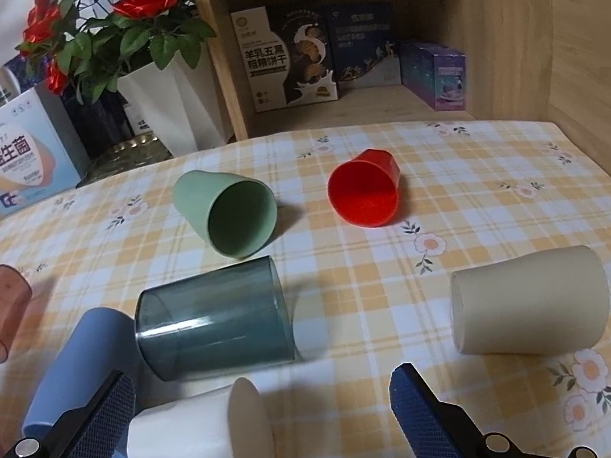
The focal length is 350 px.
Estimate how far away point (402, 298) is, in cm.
24.9
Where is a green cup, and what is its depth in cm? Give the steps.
Pixel: (231, 211)
Opposite edges: (213, 248), (233, 173)
Span in the image = √((233 - 213)² + (248 - 173)²) = 78 px
Real span ≈ 6.9 cm
Distance = focal length · real span / span in the image = 350 · 6.9 / 78 = 31.0 cm
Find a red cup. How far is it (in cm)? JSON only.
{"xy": [364, 193], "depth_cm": 32.1}
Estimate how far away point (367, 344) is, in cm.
23.0
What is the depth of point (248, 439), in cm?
16.1
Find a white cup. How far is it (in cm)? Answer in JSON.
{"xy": [212, 441], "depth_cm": 14.5}
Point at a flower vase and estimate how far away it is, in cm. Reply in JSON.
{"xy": [180, 103], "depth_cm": 46.4}
